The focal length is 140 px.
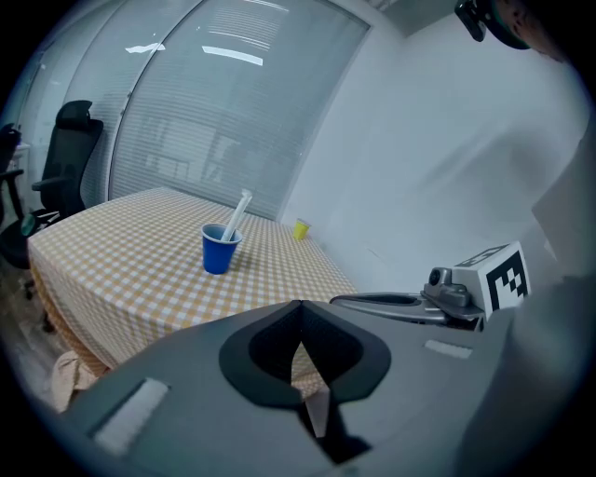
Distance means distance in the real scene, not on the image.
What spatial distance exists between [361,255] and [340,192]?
0.401 meters

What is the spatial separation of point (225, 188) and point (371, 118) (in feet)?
2.912

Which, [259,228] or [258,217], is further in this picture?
[258,217]

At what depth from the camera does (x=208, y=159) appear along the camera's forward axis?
555mm

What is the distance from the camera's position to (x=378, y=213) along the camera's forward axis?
1.613ft

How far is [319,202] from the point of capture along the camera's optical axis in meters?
0.750

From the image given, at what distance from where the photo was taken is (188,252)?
0.243 meters

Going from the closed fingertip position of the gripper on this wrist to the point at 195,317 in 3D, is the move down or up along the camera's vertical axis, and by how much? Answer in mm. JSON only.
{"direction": "down", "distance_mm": 52}

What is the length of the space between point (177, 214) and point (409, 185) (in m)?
0.743

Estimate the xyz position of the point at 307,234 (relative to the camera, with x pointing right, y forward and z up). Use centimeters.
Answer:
(4.8, 77.2, 1.2)

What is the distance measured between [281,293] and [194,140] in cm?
77.1

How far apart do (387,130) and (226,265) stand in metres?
0.796

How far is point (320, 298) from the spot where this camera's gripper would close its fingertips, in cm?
20.9

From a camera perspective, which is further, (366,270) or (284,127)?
(284,127)

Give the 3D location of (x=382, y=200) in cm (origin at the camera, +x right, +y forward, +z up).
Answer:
(31.8, 48.4, 13.7)

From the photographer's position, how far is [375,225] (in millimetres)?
492

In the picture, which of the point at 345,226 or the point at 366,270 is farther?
the point at 345,226

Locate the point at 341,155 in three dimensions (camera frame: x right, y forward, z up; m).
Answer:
(0.226, 0.674, 0.436)

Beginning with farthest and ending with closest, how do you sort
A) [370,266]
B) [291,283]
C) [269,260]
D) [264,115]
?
[264,115] > [370,266] > [269,260] > [291,283]

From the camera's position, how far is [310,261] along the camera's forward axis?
0.460 metres

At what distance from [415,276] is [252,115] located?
0.893 meters

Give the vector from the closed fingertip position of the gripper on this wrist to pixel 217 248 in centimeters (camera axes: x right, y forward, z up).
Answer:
(-14.2, 10.1, 3.4)

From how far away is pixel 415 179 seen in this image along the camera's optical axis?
35.6 centimetres

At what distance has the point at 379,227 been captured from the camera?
47.4cm

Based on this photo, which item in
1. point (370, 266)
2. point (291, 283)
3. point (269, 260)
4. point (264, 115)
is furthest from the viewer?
point (264, 115)

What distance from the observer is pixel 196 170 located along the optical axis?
55.5 centimetres

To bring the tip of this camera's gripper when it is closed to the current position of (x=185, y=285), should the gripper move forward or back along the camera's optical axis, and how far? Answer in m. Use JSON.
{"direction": "forward", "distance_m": 0.067}
